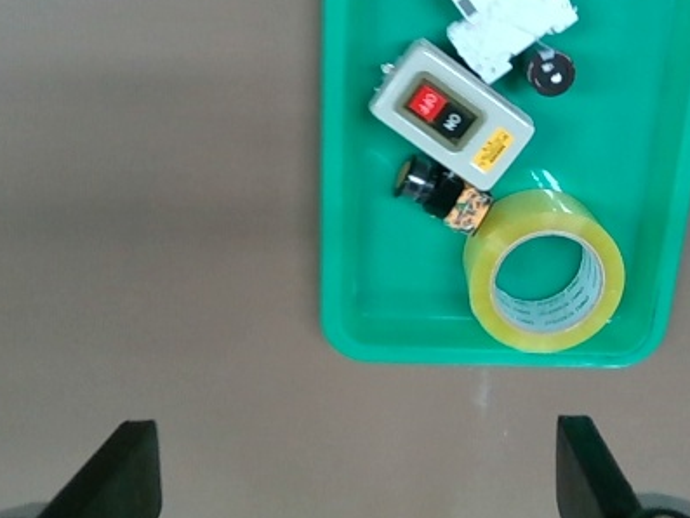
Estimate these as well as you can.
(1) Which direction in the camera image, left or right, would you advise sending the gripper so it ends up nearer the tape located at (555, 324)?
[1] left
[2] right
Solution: 2
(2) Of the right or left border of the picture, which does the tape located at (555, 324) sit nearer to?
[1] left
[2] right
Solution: 2
